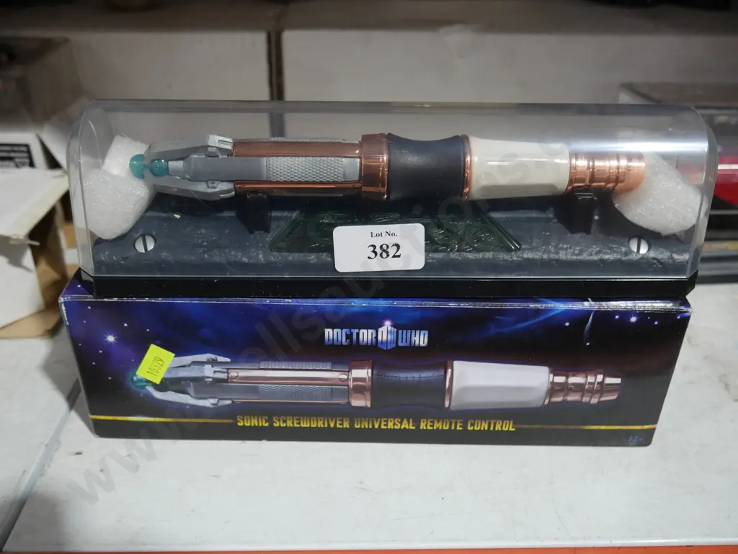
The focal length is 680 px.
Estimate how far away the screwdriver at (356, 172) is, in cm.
29.4
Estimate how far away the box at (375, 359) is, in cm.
33.6
